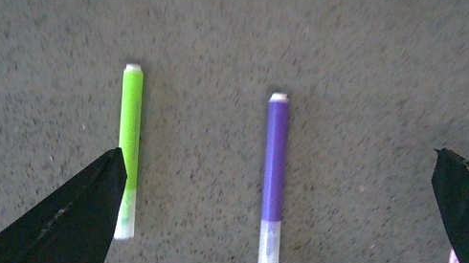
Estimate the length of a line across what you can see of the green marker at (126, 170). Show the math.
True size ≈ 13.2 cm
Opposite edges: (123, 239), (133, 64)
Apparent size = sqrt((133 - 123)^2 + (239 - 64)^2) = 175 px
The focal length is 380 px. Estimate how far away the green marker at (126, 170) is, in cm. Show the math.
Depth = focal length * true size / apparent size = 380 * 13.2 / 175 = 28.7 cm
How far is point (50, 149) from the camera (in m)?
0.294
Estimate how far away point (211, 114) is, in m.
0.302
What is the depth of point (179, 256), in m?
0.286
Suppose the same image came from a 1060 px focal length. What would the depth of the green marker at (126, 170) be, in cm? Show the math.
Depth = focal length * true size / apparent size = 1060 * 13.2 / 175 = 80.0 cm
